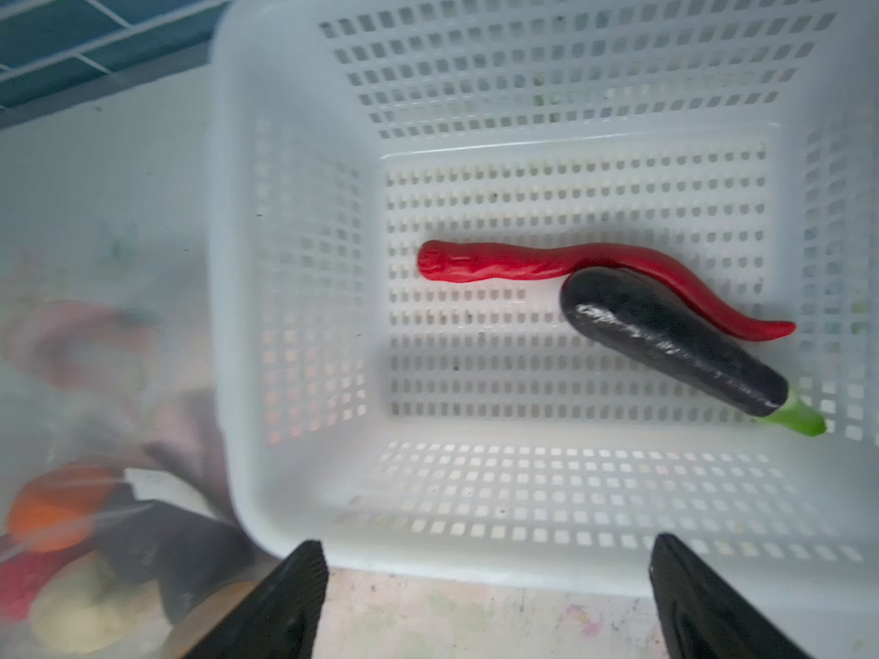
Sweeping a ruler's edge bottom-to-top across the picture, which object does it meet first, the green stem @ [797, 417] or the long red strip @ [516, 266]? The green stem
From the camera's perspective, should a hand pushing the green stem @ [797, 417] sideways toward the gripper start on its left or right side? Right
